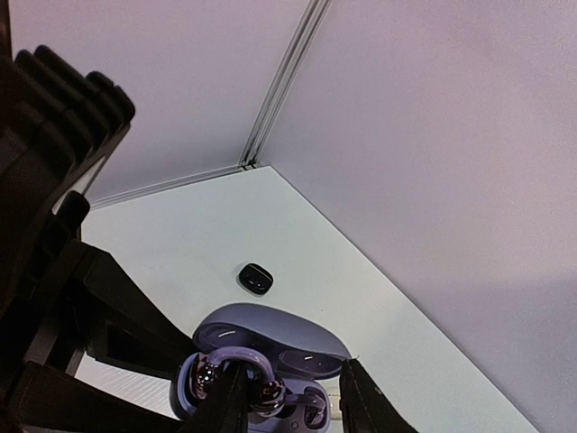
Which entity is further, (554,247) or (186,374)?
(554,247)

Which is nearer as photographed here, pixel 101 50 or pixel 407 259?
pixel 101 50

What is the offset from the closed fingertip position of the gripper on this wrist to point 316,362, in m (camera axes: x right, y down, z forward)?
(0.009, 0.001, 0.011)

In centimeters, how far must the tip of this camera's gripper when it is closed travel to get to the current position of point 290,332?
1.5

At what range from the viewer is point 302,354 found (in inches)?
3.90

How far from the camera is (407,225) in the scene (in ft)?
1.93

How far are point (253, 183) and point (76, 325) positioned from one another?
60.1cm

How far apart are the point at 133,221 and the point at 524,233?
0.68m

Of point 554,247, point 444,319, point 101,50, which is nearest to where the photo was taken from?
point 101,50

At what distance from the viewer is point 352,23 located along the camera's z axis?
0.53 metres

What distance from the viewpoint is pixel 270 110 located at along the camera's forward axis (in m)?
0.71

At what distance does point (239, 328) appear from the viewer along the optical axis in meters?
0.10

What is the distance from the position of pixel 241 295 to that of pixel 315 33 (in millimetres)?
552

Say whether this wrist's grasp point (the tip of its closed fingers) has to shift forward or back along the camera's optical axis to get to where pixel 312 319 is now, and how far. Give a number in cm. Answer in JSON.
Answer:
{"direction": "forward", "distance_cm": 39.4}

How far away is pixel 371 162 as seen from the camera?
0.60 m

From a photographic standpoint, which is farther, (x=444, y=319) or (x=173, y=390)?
(x=444, y=319)

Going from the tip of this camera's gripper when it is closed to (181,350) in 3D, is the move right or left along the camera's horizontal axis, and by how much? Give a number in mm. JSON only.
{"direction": "left", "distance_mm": 42}

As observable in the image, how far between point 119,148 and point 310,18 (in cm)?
47.2

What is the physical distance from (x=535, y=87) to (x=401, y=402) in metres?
0.56

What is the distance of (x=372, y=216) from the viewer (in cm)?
63.6

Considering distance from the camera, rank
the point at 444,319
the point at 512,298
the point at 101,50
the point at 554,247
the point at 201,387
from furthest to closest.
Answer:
the point at 444,319, the point at 512,298, the point at 554,247, the point at 101,50, the point at 201,387

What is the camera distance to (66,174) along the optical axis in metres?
0.04

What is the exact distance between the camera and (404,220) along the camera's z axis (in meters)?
0.59

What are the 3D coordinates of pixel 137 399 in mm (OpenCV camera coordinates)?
(-181, 218, 290)

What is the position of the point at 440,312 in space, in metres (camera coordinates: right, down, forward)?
(0.323, 0.208, 0.584)

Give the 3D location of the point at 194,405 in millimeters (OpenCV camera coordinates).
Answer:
(-30, 60, 82)

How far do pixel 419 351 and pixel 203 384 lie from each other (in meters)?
0.56
